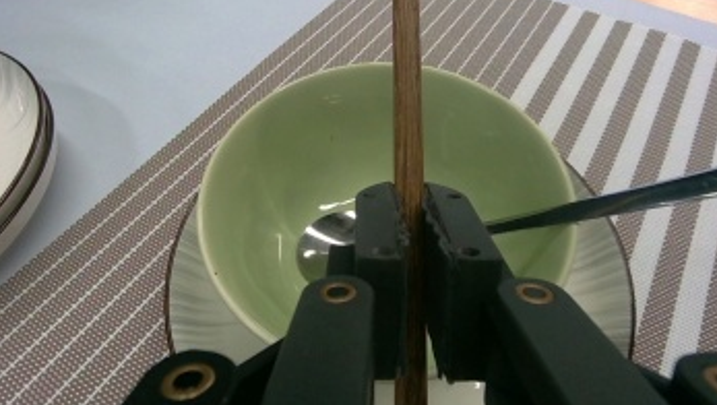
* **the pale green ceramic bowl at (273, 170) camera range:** 183 mm
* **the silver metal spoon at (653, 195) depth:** 121 mm
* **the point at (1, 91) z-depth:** 251 mm
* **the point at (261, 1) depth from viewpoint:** 336 mm
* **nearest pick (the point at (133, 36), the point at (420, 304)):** The point at (420, 304)
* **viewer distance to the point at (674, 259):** 208 mm
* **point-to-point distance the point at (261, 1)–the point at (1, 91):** 177 mm
